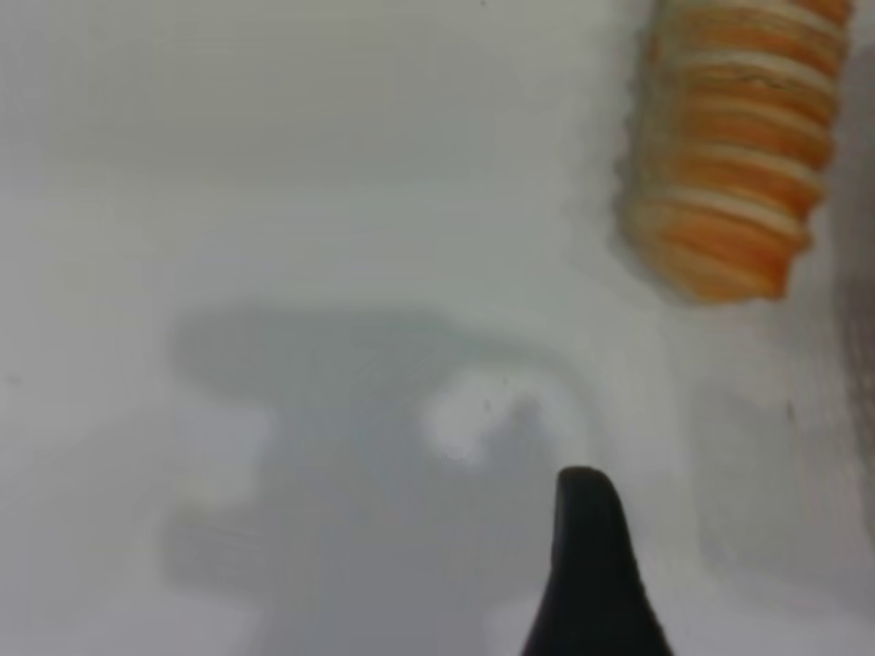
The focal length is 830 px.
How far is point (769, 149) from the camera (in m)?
0.26
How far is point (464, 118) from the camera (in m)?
0.29
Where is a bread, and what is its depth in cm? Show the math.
Pixel: (743, 71)
Opposite edges: (639, 130), (829, 158)
Span in pixels = sqrt((829 - 639)^2 + (158 - 130)^2) = 192 px
True span: about 6.1 cm
Depth = focal length * true span / span in pixels = 830 * 6.1 / 192 = 26.4 cm
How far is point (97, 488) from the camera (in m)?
0.27
